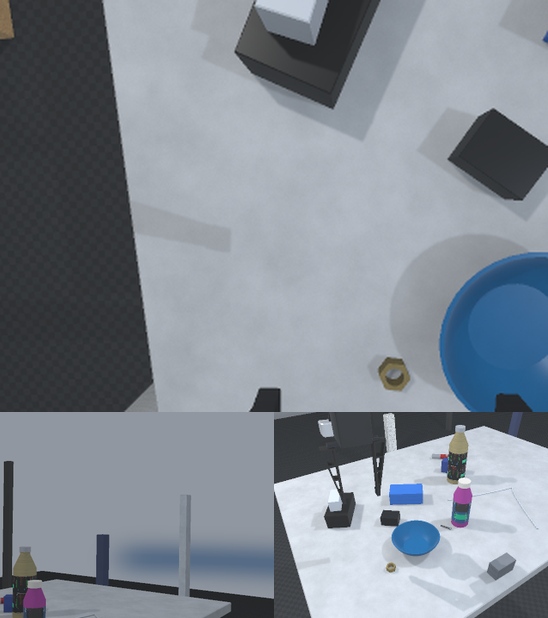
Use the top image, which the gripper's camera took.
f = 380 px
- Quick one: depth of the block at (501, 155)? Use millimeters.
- 217 millimeters.
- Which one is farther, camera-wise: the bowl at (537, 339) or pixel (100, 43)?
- Pixel (100, 43).
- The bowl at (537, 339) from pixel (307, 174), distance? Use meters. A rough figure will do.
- 0.20 meters.
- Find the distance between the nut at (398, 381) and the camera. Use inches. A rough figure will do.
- 10 inches.
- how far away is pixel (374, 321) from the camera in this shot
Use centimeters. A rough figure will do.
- 26 centimeters.
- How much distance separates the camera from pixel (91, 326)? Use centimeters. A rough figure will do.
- 116 centimeters.
